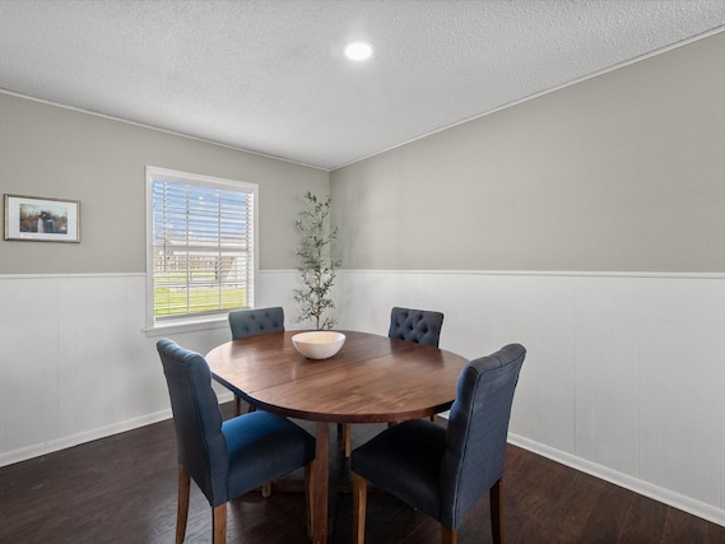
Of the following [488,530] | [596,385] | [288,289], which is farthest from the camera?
[288,289]

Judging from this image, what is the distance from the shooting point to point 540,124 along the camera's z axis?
2571 mm

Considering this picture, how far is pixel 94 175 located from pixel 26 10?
1.28 meters

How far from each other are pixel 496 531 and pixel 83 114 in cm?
386

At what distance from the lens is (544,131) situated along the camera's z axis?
8.38 feet

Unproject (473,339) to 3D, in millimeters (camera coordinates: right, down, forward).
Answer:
(938, 575, 2961)

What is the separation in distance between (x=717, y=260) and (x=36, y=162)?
4396 mm

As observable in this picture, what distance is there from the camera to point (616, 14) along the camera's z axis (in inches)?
70.2

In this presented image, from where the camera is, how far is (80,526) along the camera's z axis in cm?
176

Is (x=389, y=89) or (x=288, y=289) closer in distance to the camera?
(x=389, y=89)

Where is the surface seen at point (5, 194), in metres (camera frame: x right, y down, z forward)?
(-2.49, -0.54, 2.33)

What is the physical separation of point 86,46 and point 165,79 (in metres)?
0.43

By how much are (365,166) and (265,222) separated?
1303mm

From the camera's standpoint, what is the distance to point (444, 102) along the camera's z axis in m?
2.67

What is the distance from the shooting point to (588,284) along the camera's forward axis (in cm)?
235

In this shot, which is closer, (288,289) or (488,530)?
(488,530)

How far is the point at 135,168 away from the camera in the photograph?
114 inches

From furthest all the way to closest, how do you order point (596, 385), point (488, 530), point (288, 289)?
point (288, 289), point (596, 385), point (488, 530)

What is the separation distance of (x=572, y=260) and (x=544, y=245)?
213 millimetres

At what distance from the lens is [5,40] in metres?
1.83

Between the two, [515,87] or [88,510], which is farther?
[515,87]

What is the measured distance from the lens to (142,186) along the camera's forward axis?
2.94 meters

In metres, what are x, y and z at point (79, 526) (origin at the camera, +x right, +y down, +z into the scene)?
(-1.48, 1.33, 1.76)
